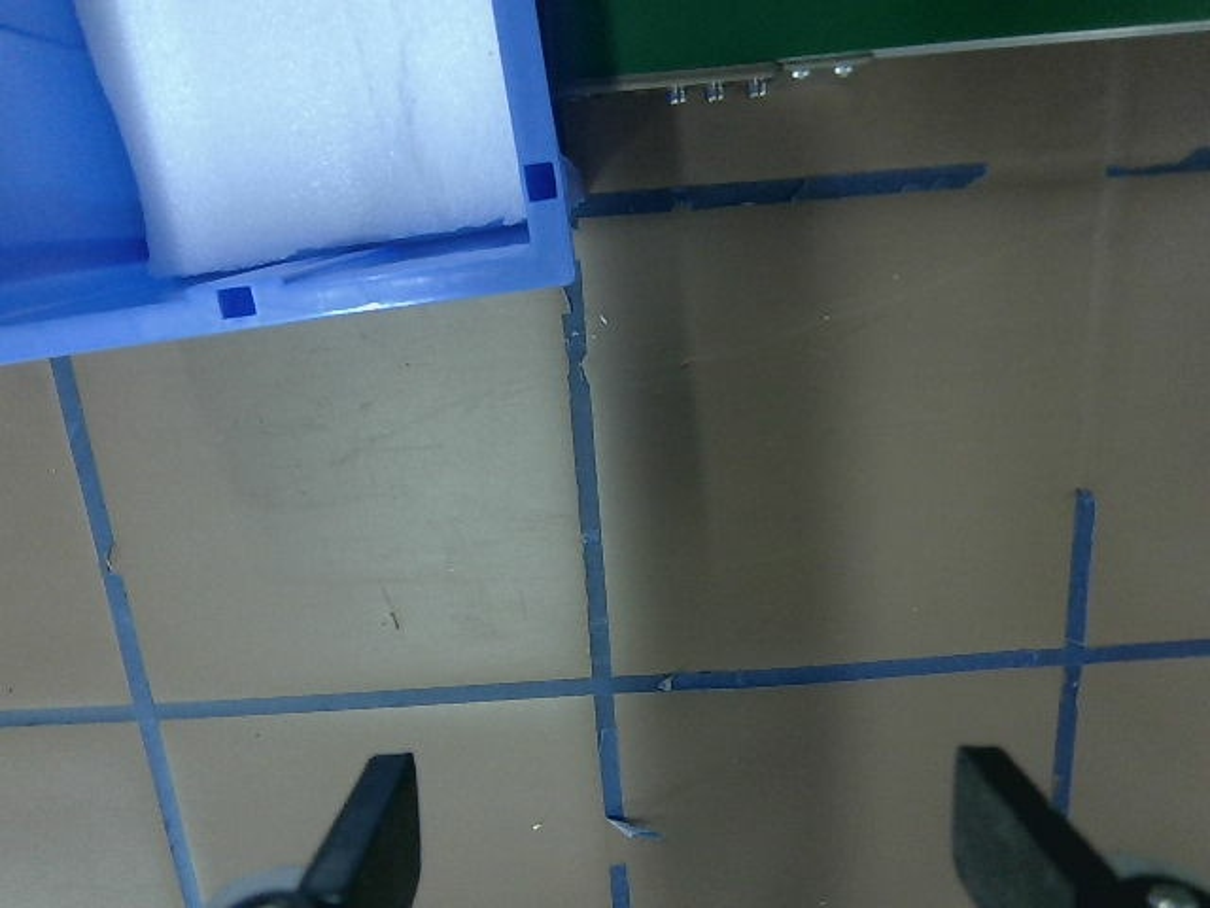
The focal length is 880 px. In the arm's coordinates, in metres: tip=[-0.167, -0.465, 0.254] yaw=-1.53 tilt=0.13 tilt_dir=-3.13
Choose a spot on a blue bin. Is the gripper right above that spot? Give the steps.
Blue bin: pixel (78, 288)
Spot straight below the gripper: (641, 445)
Error right in the image ≈ -0.209 m
Error up in the image ≈ 0.081 m
Image right, in the arm's axes = (cos(yaw), sin(yaw)) = (cos(-1.53), sin(-1.53)) = (0.041, -0.999)
Image up, in the arm's axes = (-sin(yaw), cos(yaw)) = (0.999, 0.041)
Move = error right * image right + error up * image up = -0.209 * (0.041, -0.999) + 0.081 * (0.999, 0.041) = (0.072, 0.212) m
Goal = tip + move = (-0.167, -0.465) + (0.072, 0.212) = (-0.095, -0.253) m
Distance to move = sqrt(0.072^2 + 0.212^2) = 0.224 m
Lined up (within 0.02 m)? 0.224 >= 0.02, so no
